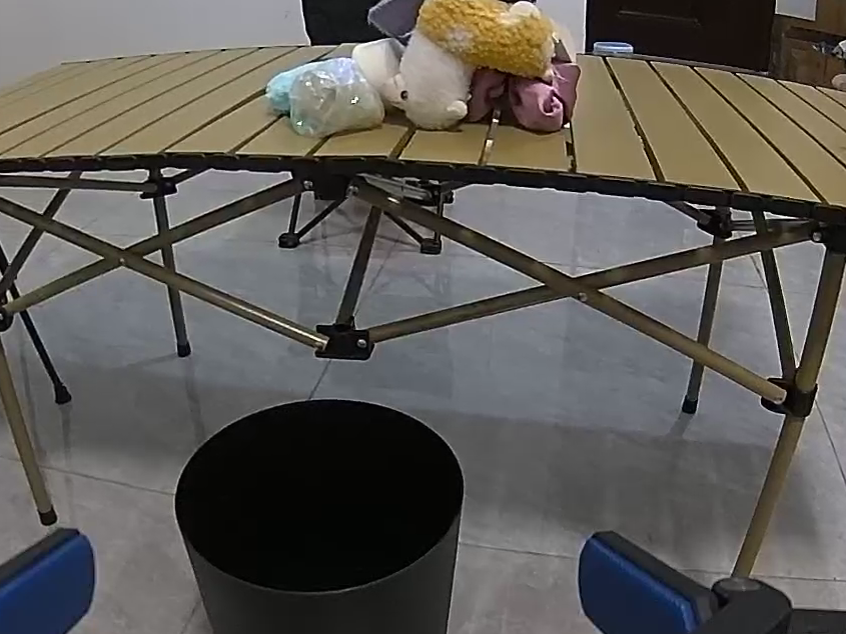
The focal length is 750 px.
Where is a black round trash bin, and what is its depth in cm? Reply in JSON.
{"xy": [317, 517], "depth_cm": 69.1}
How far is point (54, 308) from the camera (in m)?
1.416
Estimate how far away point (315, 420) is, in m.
0.637
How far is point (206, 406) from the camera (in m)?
1.108
